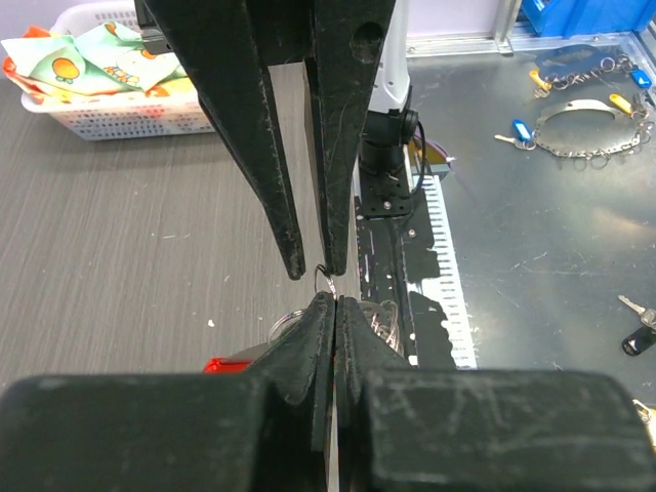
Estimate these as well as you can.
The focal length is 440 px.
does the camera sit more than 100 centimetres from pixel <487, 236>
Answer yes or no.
No
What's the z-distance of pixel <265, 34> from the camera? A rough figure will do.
13 centimetres
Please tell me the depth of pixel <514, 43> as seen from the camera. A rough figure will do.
81 centimetres
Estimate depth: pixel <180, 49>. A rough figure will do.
10 centimetres
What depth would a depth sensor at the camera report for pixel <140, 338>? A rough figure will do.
56 centimetres
